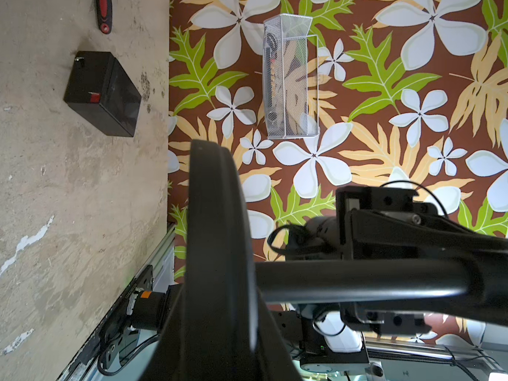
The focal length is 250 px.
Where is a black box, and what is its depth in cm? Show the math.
Location: (103, 96)
Edge pixels: (96, 127), (111, 53)
Span in the image = √((111 − 96)² + (127 − 53)²) = 76 px
True span ≈ 9.6 cm
Distance from the camera = focal length × true span / span in the image = 250 × 9.6 / 76 = 31.6 cm
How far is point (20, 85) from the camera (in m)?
0.241
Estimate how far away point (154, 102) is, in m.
0.576
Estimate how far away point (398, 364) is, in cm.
72.6
